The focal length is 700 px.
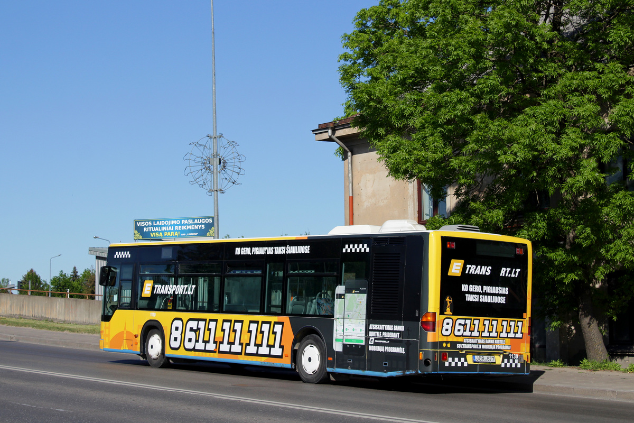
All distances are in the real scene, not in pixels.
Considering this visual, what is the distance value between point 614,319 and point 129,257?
11980 mm

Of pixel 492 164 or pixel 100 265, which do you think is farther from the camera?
pixel 100 265

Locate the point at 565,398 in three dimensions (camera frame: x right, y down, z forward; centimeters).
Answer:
(432, 326, 1215)

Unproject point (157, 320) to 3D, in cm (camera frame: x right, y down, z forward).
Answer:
(-380, 260, 1664)

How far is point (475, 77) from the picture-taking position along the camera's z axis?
53.7 ft

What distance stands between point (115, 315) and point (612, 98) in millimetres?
12796

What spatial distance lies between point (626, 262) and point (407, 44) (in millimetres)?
7301

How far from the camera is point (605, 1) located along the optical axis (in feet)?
49.0

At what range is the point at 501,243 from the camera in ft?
42.0

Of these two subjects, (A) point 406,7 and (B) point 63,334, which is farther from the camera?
(B) point 63,334

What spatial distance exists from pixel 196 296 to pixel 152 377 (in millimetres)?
2332

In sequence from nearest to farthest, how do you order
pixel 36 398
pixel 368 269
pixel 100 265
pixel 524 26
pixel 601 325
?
pixel 36 398, pixel 368 269, pixel 524 26, pixel 601 325, pixel 100 265

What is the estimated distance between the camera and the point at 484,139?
47.7ft

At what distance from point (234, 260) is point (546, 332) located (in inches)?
384

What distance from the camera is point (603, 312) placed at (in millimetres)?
17109

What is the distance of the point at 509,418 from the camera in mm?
9320

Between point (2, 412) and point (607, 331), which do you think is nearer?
point (2, 412)

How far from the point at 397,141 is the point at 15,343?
675 inches

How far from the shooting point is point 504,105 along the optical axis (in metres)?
16.3

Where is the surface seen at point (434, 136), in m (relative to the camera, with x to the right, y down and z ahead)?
(2.65, -1.69, 15.71)

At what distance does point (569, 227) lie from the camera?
14.9 metres

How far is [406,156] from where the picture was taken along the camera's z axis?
15719 mm

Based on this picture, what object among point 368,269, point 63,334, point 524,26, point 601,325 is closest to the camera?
point 368,269
